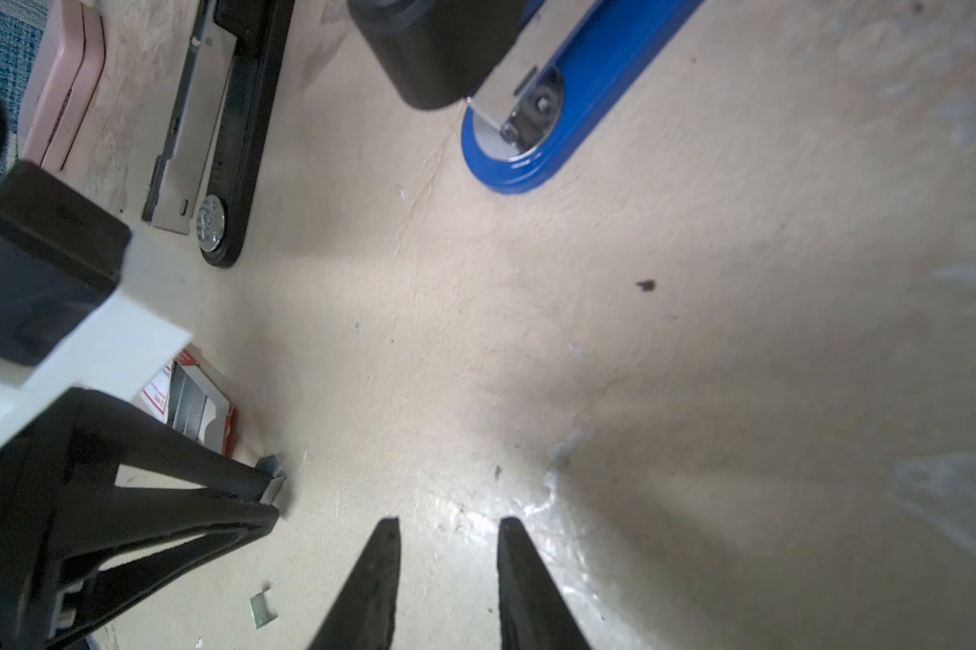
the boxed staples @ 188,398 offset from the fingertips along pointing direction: 5 inches
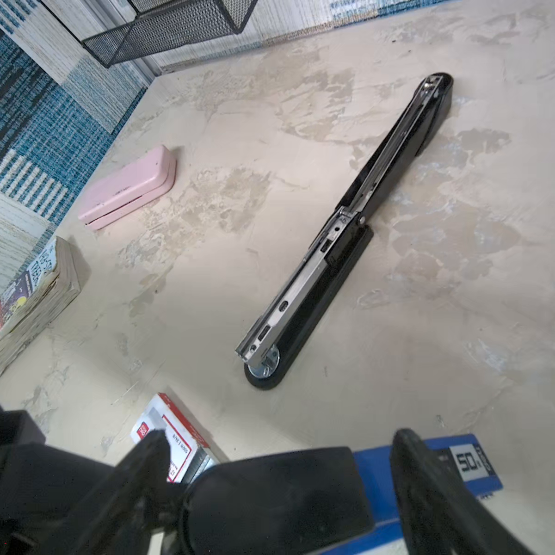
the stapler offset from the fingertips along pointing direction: 7 inches
